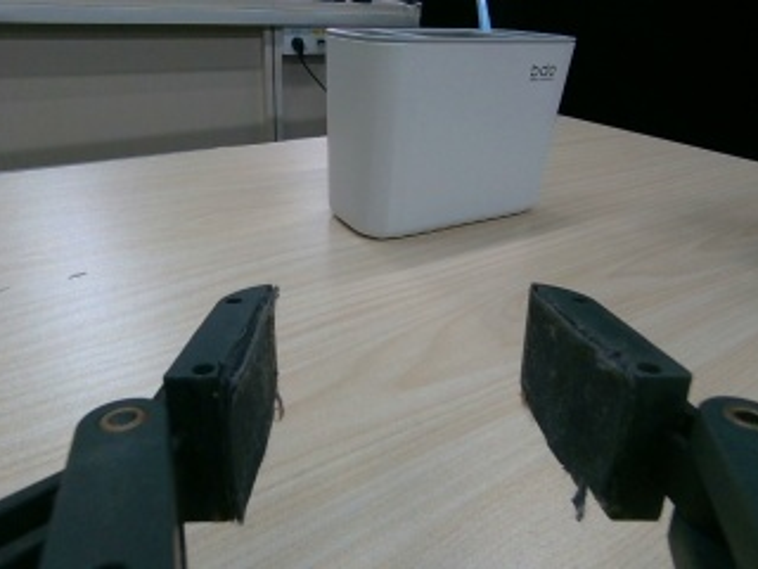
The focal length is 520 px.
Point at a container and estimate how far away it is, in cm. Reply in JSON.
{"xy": [446, 126], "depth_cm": 28.9}
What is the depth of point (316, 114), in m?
1.72
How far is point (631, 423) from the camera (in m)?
0.07
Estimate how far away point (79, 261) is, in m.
0.27
